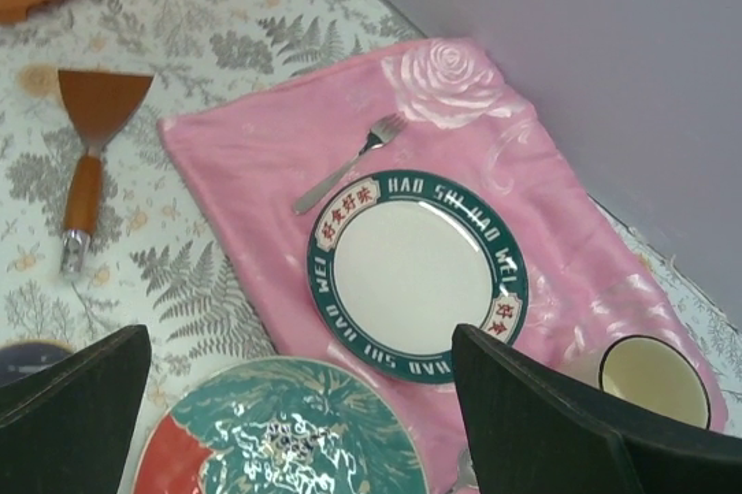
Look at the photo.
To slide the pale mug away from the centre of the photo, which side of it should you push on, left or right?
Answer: left
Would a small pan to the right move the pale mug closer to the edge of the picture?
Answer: no
